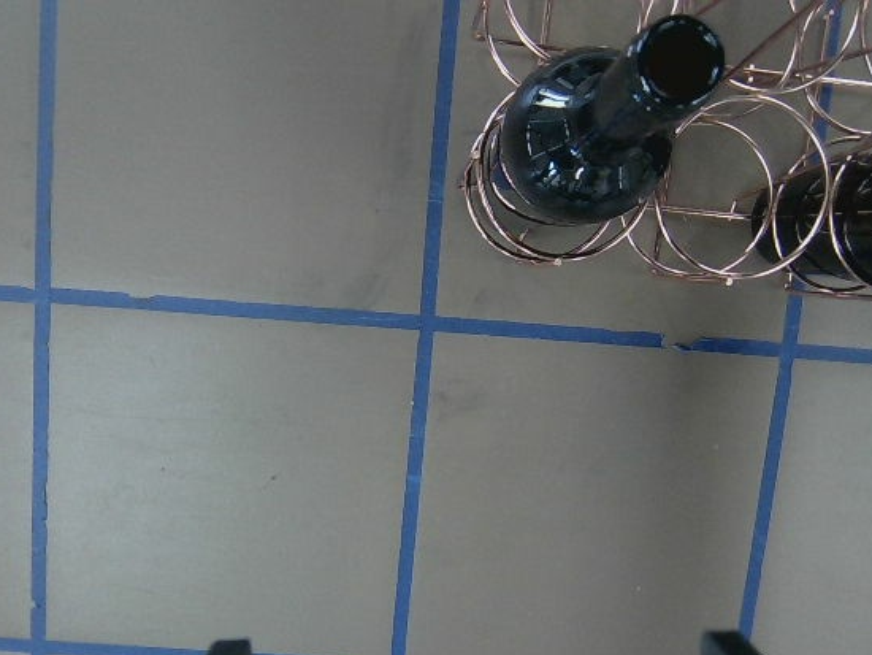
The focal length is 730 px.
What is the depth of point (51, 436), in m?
0.477
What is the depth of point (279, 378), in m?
0.475
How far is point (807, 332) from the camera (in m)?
0.477
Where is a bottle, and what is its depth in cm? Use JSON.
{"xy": [592, 119], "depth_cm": 26.0}
